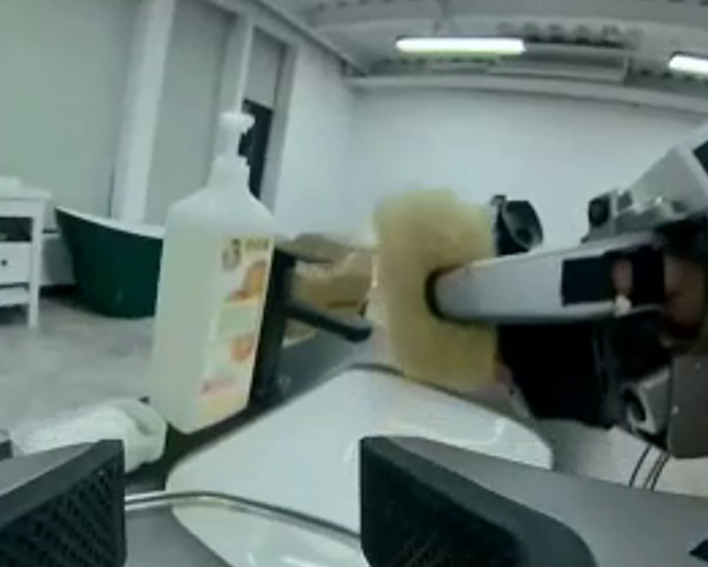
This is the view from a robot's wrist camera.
less depth (the spot at (44, 20) vs the spot at (153, 47)):
The spot at (44, 20).
deeper of the spot at (391, 172) and the spot at (362, 356):
The spot at (391, 172).
camera range to the spot at (305, 88):
4.42m.
depth reading for the spot at (606, 88):
3.78m.
